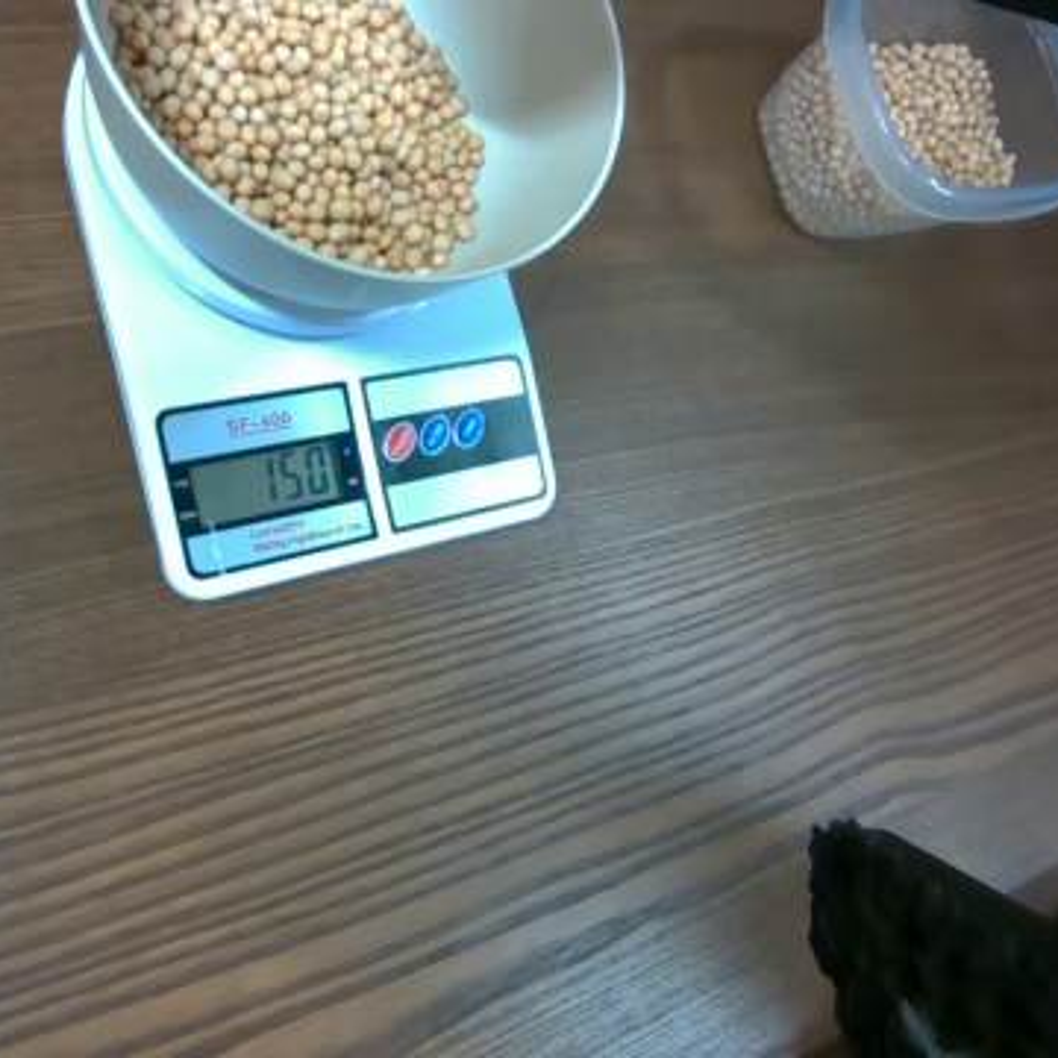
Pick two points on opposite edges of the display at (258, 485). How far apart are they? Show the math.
Real size: about 4.9 cm
Edges: (194, 499), (335, 469)
Size in the image = sqrt((335 - 194)^2 + (499 - 469)^2) = 144 px
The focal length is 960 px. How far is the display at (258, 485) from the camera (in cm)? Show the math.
Distance from the camera = focal length * real size / size in the image = 960 * 4.9 / 144 = 32.7 cm
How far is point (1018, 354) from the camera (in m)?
0.52
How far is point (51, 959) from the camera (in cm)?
28.3
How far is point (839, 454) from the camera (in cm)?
44.8
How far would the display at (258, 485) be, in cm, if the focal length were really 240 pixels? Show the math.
Distance from the camera = focal length * real size / size in the image = 240 * 4.9 / 144 = 8.2 cm
